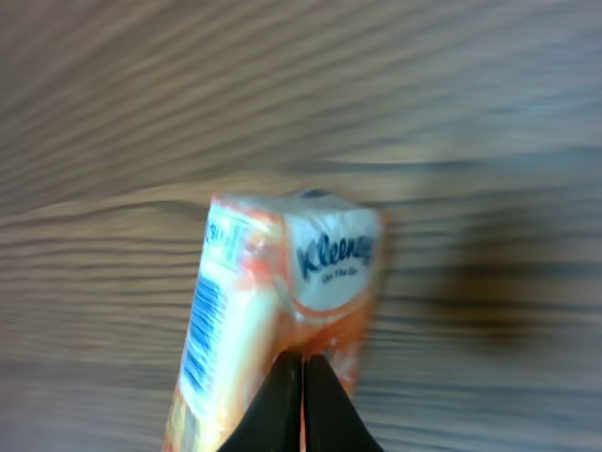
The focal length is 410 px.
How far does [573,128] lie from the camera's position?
10.7 centimetres

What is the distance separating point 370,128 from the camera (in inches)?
5.10

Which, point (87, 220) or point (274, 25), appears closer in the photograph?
point (274, 25)

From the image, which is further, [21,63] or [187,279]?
[21,63]

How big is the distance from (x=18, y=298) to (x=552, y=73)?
0.793ft

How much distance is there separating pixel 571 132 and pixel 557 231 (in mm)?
27

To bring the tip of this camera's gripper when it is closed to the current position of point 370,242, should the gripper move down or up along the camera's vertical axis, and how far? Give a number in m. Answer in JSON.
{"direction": "up", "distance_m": 0.029}

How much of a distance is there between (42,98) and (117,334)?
4.62 inches

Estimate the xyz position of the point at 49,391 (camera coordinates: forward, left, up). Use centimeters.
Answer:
(19.4, 12.0, -7.9)

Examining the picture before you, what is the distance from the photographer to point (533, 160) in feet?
0.365

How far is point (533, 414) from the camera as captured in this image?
0.369ft

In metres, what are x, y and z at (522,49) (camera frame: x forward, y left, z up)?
(0.112, -0.062, 0.049)

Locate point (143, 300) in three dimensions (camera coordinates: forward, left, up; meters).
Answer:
(0.169, 0.065, -0.031)

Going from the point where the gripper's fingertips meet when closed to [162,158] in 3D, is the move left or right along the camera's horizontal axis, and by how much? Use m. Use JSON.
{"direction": "left", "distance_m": 0.057}

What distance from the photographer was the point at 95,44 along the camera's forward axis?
0.584 feet

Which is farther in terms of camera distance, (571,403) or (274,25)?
(274,25)

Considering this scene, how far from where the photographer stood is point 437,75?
4.76 inches

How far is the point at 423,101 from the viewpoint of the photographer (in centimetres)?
12.3

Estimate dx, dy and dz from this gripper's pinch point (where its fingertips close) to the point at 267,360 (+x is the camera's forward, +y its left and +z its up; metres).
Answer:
(0.002, 0.009, 0.002)

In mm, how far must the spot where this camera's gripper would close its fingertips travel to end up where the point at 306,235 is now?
32

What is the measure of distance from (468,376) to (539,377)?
1.9 cm

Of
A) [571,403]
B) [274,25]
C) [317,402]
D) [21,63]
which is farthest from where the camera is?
[21,63]

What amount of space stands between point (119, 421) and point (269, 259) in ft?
0.429

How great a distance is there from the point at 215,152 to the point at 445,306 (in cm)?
9.7

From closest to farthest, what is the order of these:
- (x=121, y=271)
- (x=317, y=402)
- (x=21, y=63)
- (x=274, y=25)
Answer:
1. (x=317, y=402)
2. (x=274, y=25)
3. (x=121, y=271)
4. (x=21, y=63)

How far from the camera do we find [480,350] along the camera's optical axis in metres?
0.118

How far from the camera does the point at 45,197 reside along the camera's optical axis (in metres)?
0.193
